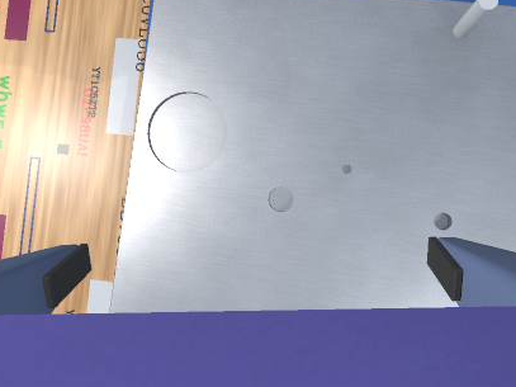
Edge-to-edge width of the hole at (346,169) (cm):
0.5
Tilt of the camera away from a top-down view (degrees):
8
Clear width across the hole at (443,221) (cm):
0.9
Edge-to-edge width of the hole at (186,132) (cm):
4.3
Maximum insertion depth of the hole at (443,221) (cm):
0.7
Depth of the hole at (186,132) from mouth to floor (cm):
0.4
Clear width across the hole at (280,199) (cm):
1.3
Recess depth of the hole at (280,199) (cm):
0.4
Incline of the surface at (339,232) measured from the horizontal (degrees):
0
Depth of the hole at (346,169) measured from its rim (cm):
0.3
